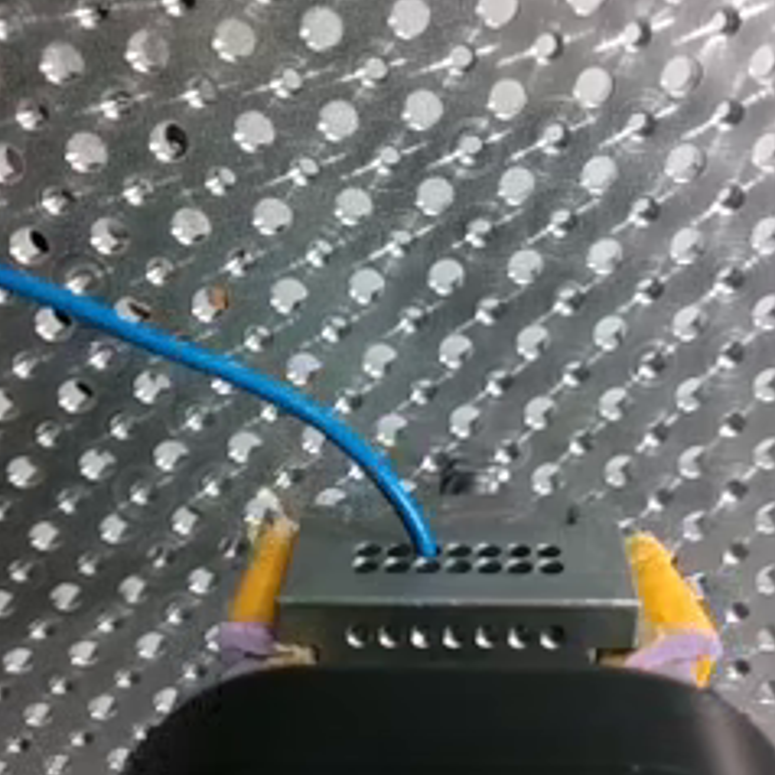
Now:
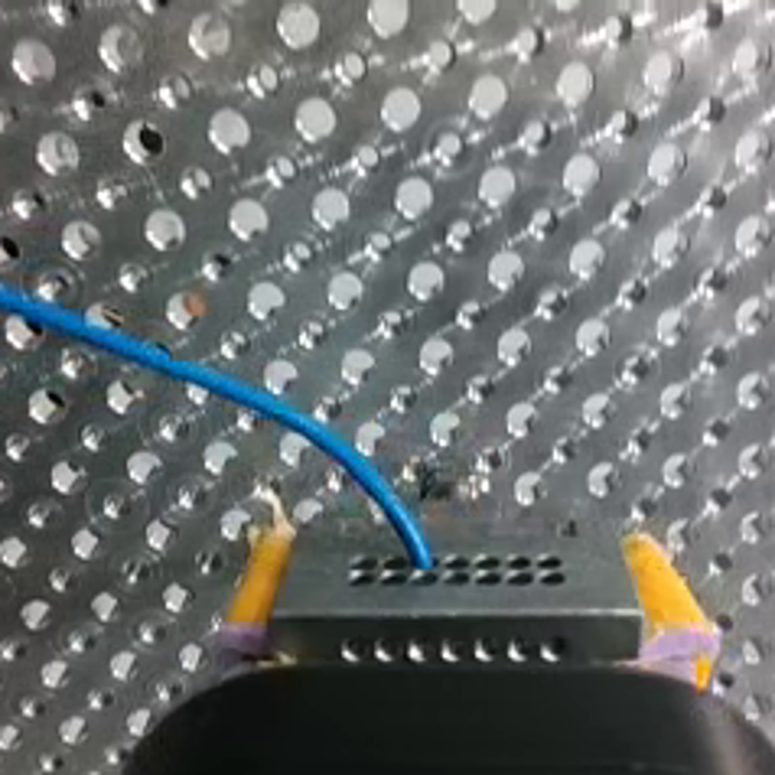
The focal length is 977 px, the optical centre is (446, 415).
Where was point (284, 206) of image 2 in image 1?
[308, 204]
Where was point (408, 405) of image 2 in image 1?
[429, 397]
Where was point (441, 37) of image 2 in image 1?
[461, 41]
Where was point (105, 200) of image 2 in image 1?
[133, 197]
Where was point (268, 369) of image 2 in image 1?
[291, 362]
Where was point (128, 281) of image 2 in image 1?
[155, 276]
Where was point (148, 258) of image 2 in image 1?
[174, 254]
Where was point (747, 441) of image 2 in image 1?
[763, 433]
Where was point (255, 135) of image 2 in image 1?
[279, 135]
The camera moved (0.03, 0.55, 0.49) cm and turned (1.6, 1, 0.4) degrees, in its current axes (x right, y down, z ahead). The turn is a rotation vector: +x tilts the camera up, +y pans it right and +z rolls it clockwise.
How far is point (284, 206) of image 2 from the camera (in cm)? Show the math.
In image 1: (308, 204)
Lens distortion: small
Corrected for the turn = (308, 204) rotated by (-1.6, -1, -0.4) degrees = (290, 233)
Parallax in y = 233 - 206 = 27 px
Pixels from centre = 233 - 415 = -182 px
Depth = (focal length · move down - pixels from centre · move ahead) / parallax = (977 · 0.55 - (-182) · 0.49) / 27 = (537.35 - (-89.18)) / 27 = 626.53 / 27 = 23.2 cm
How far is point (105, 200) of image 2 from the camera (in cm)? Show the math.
In image 1: (133, 197)
Lens distortion: small
Corrected for the turn = (133, 197) rotated by (-1.6, -1, -0.4) degrees = (115, 227)
Parallax in y = 227 - 200 = 27 px
Pixels from centre = 227 - 415 = -188 px
Depth = (focal length · move down - pixels from centre · move ahead) / parallax = (977 · 0.55 - (-188) · 0.49) / 27 = (537.35 - (-92.12)) / 27 = 629.47 / 27 = 23.3 cm
